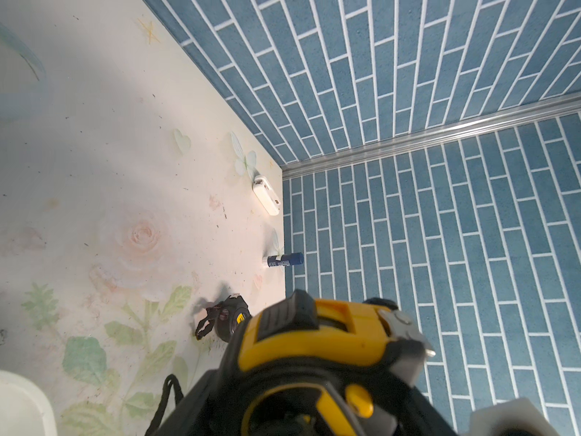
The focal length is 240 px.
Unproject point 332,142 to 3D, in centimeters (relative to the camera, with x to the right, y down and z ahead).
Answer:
(12.3, -20.2, 71.9)

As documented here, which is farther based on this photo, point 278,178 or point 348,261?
point 278,178

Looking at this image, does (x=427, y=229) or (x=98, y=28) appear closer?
(x=98, y=28)

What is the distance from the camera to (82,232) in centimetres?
24.3

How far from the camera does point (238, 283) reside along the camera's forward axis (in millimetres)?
475

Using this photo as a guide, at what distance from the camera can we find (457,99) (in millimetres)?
578

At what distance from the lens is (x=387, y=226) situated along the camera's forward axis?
2.111 ft

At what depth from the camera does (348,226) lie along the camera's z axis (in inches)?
26.89

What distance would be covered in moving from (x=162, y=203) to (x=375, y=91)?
492 mm

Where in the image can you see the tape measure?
(300, 340)

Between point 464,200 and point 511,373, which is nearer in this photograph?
point 511,373

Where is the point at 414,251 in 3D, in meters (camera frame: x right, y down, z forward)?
(0.318, 0.082, 0.606)

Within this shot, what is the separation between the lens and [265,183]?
593 millimetres

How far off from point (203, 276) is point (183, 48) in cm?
37.6

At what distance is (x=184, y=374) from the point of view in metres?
0.325

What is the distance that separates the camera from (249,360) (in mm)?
69

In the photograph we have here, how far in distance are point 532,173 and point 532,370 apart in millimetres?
410

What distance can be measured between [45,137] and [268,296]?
0.463 meters
